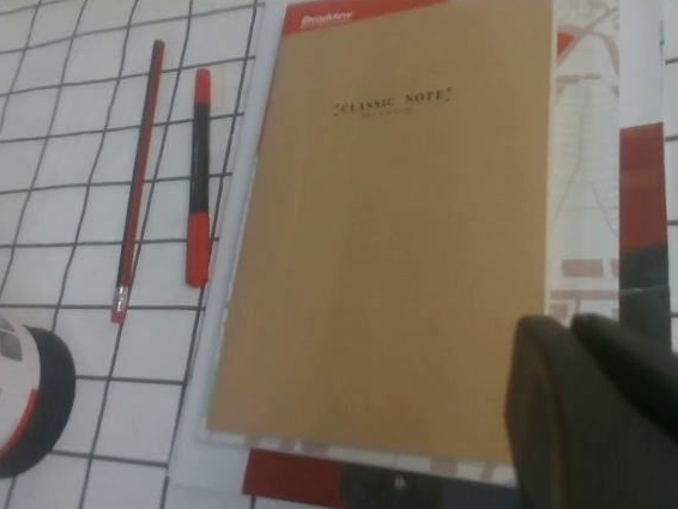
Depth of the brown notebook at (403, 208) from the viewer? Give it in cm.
around 32 cm

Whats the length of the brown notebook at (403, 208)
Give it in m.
around 0.21 m

